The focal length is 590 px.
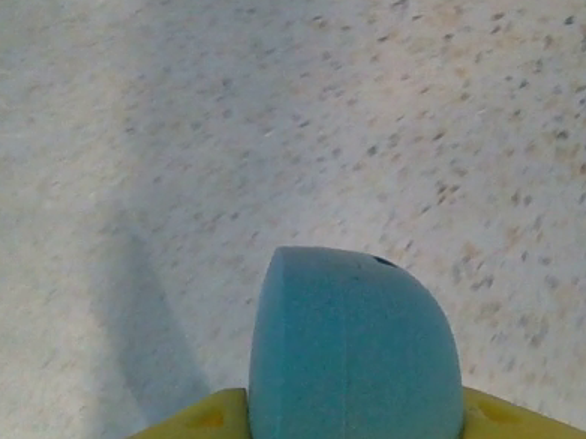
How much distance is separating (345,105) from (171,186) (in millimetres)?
110

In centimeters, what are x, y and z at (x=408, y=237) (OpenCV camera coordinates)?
(3.4, 0.5, 17.1)

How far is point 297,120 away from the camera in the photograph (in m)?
0.204

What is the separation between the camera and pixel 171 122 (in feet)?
0.871

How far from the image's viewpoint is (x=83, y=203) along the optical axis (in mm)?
338

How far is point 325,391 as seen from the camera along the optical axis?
0.074m

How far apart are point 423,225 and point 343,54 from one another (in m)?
0.062

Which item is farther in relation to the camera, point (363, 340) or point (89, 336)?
point (89, 336)

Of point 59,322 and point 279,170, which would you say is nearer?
point 279,170

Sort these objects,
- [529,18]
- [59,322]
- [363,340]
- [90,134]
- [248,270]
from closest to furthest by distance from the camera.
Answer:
[363,340] → [529,18] → [248,270] → [90,134] → [59,322]

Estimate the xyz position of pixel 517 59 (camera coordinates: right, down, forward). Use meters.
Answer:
(0.057, -0.041, 0.143)

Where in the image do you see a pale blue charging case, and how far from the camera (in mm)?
(351, 420), 74 mm

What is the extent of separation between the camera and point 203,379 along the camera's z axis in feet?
0.840

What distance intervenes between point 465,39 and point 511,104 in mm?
23

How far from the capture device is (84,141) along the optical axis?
0.333 m

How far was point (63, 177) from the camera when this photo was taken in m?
0.356

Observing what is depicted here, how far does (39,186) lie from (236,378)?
21.7 centimetres

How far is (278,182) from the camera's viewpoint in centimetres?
21.3
